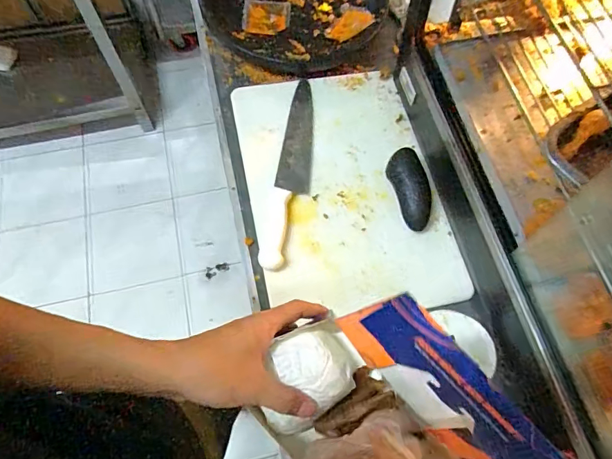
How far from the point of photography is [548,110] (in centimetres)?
64.0

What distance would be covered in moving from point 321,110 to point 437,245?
0.314m

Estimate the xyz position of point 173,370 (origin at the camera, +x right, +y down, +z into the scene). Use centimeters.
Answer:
(-10.4, 11.2, 35.9)

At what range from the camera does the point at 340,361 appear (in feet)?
1.303

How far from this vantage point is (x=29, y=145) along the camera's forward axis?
1.682 metres

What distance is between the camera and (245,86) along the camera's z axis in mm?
819

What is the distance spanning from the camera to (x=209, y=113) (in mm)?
1828

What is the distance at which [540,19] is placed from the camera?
619 mm

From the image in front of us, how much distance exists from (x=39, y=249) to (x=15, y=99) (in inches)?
21.72

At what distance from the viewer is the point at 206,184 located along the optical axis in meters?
1.656

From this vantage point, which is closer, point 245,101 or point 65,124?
point 245,101

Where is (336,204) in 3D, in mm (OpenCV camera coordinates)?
(49, -39, 712)

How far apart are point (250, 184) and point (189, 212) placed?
982mm

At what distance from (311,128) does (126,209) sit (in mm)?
1114

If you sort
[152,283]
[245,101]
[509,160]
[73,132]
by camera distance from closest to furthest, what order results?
[509,160]
[245,101]
[152,283]
[73,132]

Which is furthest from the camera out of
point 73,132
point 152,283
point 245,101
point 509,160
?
point 73,132

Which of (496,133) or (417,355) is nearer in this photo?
(417,355)

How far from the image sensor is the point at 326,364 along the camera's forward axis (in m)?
0.386

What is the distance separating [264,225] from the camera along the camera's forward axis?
2.195ft

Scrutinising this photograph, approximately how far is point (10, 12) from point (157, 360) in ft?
6.119

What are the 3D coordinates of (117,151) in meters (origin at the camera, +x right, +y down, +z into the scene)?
(-0.709, -0.294, 1.719)

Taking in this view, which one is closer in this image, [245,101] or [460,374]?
[460,374]

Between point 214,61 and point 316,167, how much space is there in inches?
11.78
